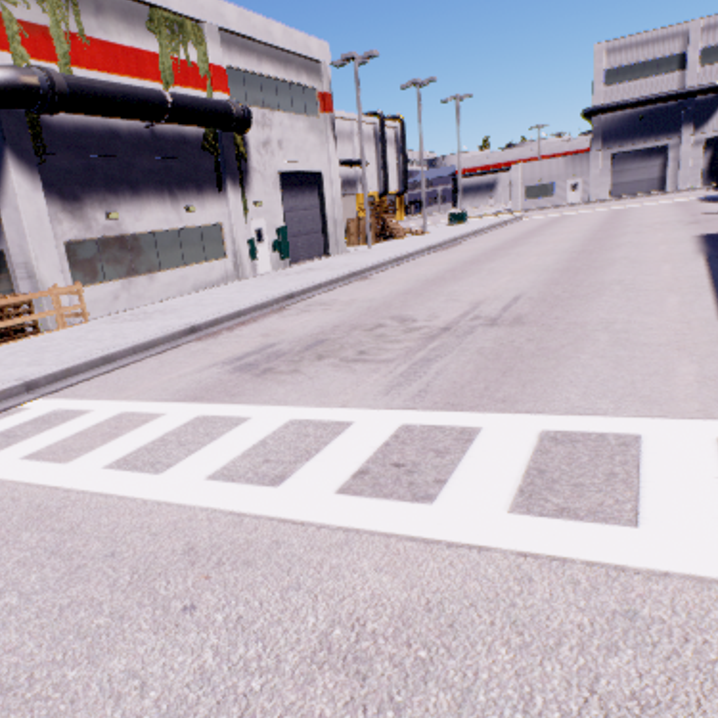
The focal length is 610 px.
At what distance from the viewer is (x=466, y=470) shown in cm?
553

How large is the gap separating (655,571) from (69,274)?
1893 cm

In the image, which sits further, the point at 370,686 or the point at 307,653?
the point at 307,653

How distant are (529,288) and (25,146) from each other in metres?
14.4

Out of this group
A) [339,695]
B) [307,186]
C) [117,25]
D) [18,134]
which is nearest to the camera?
[339,695]

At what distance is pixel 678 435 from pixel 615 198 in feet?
234

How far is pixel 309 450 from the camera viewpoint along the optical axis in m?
6.30

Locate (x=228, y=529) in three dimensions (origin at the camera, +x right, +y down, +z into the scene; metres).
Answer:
(-1.05, 1.37, 4.69)

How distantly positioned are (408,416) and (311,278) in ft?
53.6

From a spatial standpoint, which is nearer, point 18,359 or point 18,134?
point 18,359

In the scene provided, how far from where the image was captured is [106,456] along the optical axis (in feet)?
21.8

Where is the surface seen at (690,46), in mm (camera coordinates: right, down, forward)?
(30674, -29041, 68536)

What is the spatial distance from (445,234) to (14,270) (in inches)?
1151

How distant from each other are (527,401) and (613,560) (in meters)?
3.42

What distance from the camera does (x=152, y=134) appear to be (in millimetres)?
22665

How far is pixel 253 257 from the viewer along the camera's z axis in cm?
2868

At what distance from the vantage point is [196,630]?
3.43 meters

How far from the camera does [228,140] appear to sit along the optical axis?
26914mm

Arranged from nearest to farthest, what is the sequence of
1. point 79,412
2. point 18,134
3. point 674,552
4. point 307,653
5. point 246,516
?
point 307,653, point 674,552, point 246,516, point 79,412, point 18,134

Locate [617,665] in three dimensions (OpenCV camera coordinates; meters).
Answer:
(1.25, 1.51, 3.07)

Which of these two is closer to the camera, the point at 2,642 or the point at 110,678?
the point at 110,678

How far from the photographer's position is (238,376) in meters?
9.96

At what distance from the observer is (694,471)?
17.0 feet
